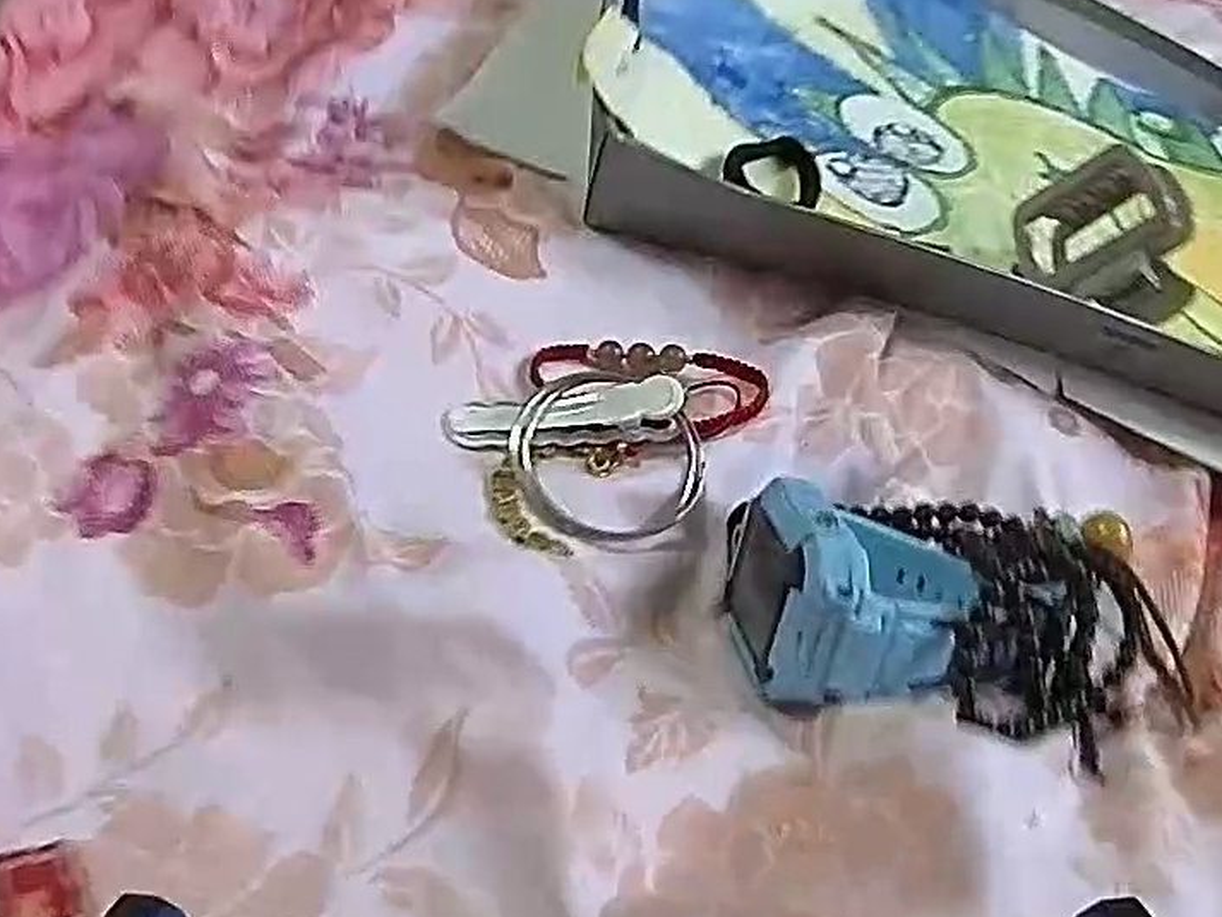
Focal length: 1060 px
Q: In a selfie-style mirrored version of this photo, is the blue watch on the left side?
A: Yes.
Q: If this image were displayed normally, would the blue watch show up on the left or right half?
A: Right.
